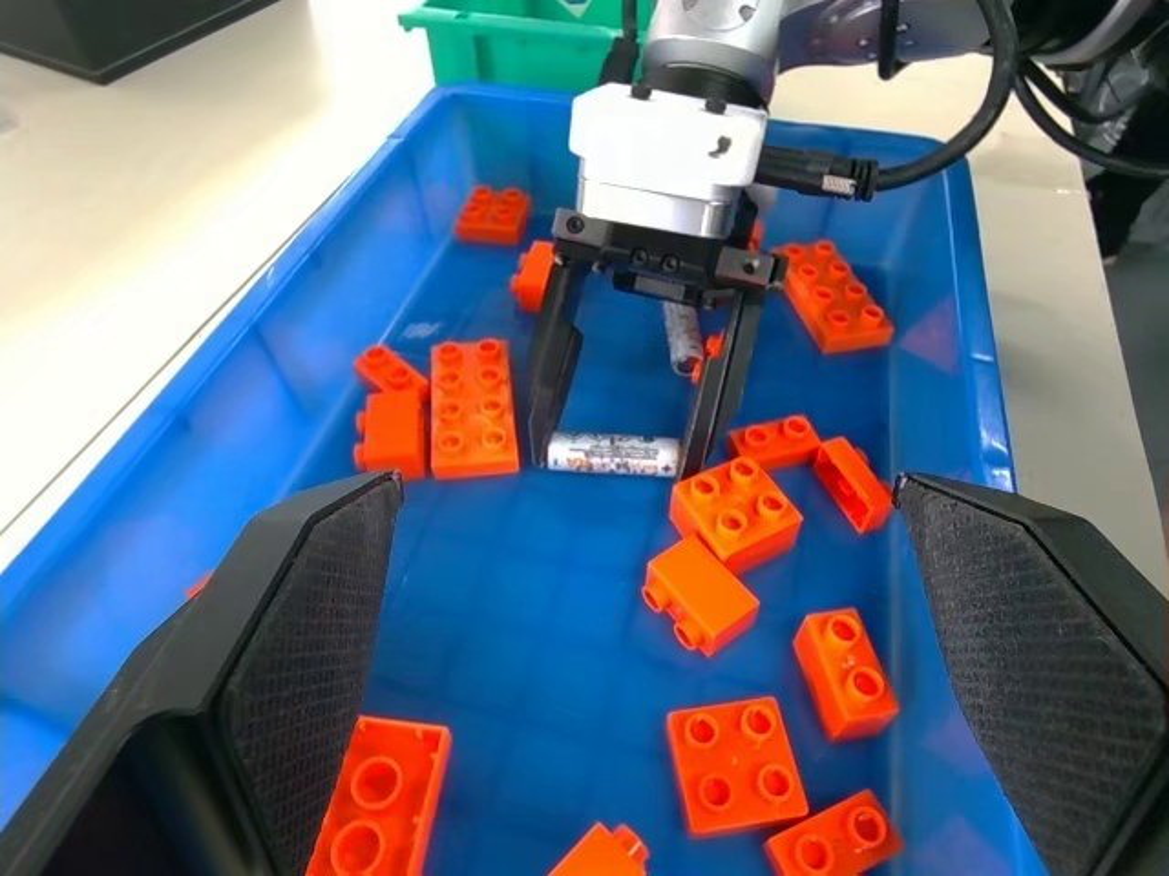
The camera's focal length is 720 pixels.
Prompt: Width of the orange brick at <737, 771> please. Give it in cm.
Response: 3.0cm

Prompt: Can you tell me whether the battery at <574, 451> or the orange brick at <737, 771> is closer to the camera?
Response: The orange brick

